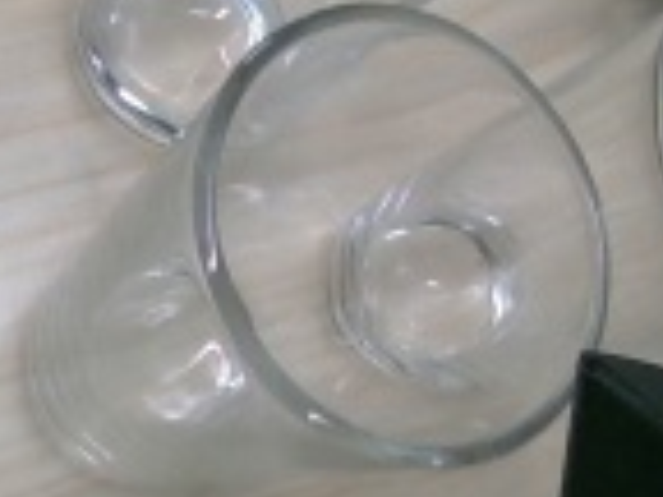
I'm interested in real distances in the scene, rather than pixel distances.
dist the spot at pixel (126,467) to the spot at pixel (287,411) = 8.7 cm
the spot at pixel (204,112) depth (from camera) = 12.7 cm
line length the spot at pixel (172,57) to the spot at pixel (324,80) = 9.6 cm
